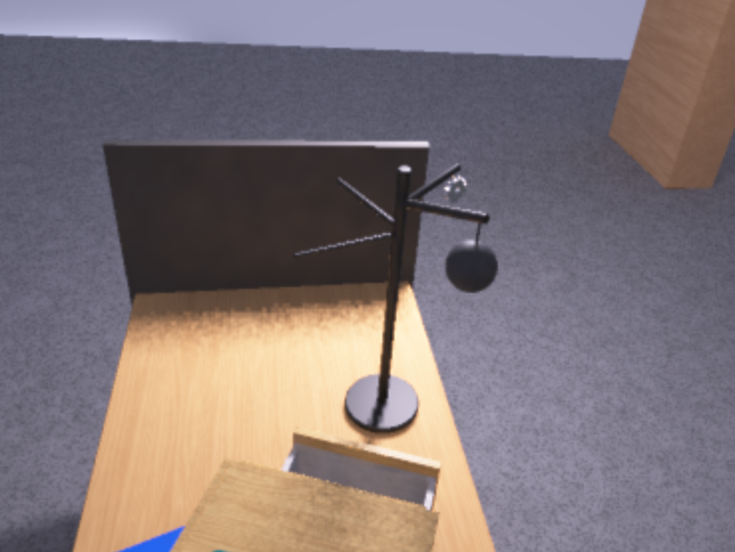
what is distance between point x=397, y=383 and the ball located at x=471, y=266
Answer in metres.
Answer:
0.4m
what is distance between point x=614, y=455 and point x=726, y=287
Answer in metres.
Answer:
1.1m
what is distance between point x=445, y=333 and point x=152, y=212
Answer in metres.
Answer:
1.2m
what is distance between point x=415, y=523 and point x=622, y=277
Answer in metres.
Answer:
2.1m
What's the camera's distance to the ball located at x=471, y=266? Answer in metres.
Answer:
0.8m
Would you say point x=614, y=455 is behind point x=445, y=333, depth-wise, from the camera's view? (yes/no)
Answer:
no
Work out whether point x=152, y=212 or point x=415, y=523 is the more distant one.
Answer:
point x=152, y=212
